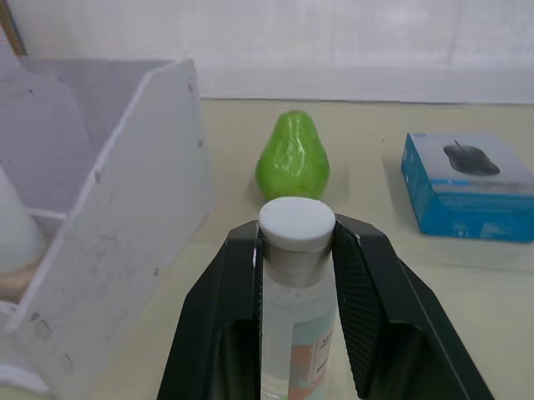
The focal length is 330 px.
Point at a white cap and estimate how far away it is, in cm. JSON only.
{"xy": [295, 224], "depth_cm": 9.1}
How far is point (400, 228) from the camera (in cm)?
27.7
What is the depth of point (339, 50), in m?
0.604
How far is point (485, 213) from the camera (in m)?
0.247
